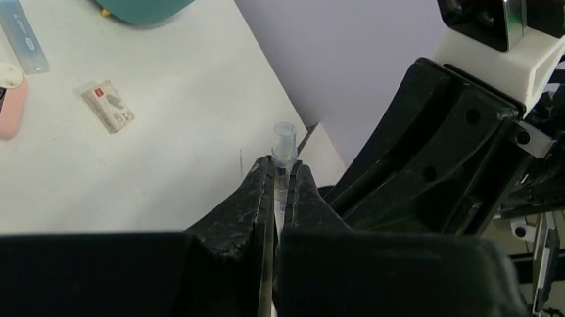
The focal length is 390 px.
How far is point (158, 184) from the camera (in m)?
0.47
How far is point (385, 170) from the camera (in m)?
0.20
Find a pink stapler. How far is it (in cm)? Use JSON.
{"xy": [7, 84], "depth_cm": 34.2}
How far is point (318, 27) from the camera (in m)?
0.76
